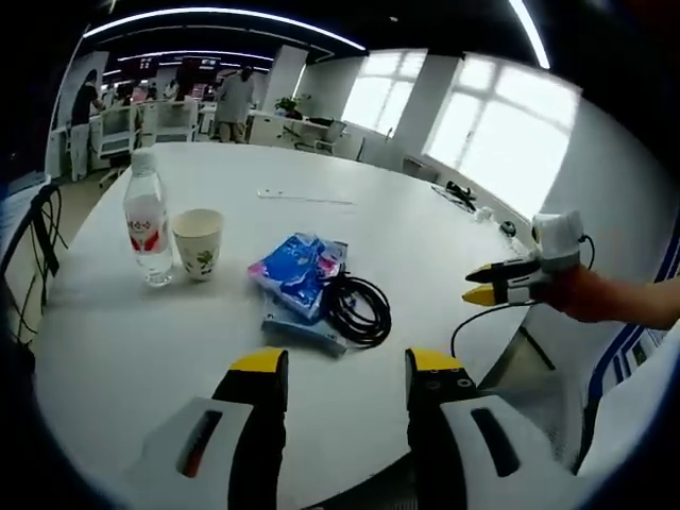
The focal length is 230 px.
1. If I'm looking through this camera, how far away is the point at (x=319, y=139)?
~334.1 centimetres
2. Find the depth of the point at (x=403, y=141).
~311.2 centimetres
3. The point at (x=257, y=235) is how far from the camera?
~39.0 centimetres
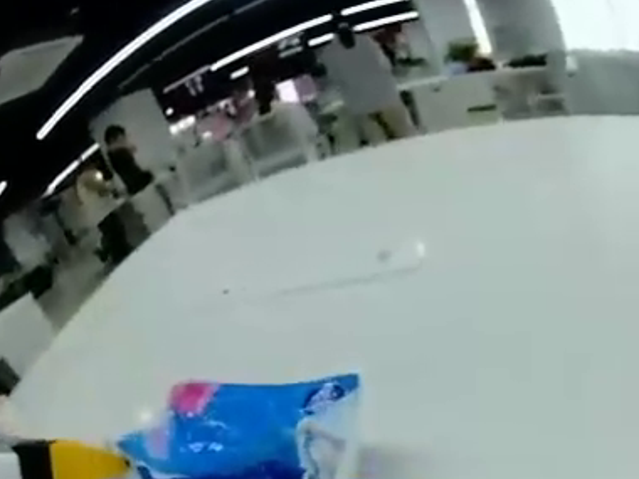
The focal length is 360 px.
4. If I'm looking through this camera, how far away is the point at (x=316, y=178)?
~75.6 centimetres
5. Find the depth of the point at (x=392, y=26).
~436.4 centimetres
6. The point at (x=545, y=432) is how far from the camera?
~14.3 centimetres
